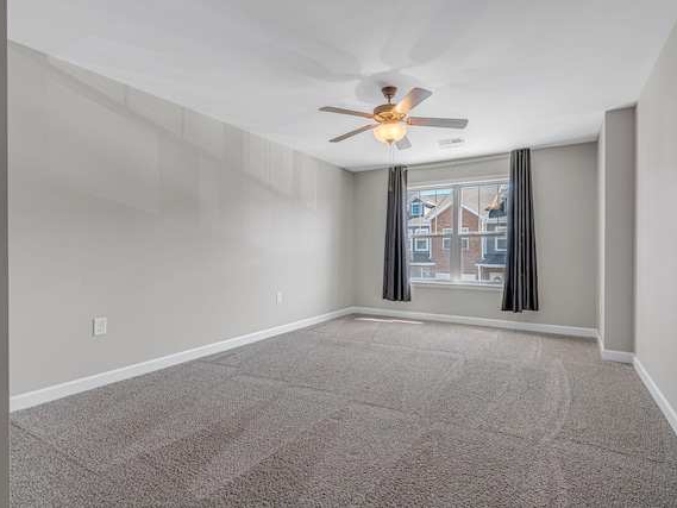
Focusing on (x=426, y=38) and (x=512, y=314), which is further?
(x=512, y=314)

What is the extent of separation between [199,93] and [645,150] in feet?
11.7

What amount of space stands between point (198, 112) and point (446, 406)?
3274 mm

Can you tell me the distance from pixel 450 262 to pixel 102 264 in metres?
4.23

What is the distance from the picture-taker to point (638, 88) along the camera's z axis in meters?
2.93

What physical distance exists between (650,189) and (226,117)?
11.8ft

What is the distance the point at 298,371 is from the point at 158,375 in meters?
1.12

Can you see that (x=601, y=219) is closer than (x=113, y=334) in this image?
No

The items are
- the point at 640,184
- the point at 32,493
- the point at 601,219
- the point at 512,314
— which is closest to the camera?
the point at 32,493

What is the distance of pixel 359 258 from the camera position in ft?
19.9

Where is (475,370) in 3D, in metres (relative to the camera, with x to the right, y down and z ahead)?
(1.17, 1.00, 3.19)

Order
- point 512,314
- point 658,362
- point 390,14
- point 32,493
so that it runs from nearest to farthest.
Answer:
1. point 32,493
2. point 390,14
3. point 658,362
4. point 512,314

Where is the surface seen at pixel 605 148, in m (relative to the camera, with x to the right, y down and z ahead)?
(2.49, -0.99, 3.43)

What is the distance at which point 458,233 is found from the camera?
5394 mm

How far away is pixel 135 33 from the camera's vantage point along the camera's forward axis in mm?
2330

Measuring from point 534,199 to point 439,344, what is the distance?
7.45 ft

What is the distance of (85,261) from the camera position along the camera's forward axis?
2.82 m

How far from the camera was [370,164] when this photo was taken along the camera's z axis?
18.4 ft

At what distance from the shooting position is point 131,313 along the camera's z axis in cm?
311

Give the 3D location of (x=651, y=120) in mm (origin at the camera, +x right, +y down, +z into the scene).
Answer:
(2293, -974, 2676)

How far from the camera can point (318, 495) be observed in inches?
62.1

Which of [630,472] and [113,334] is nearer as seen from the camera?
[630,472]

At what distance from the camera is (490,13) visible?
2.05 meters
